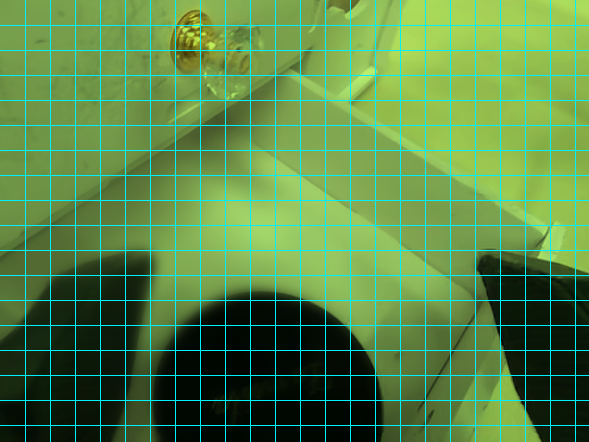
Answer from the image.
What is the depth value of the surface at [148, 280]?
9.7 cm.
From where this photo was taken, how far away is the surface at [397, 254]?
17.8 cm.
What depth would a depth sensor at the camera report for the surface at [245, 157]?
19.6 cm.
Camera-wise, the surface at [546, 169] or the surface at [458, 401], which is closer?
The surface at [458, 401].
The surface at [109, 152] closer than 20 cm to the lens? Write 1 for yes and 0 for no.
1
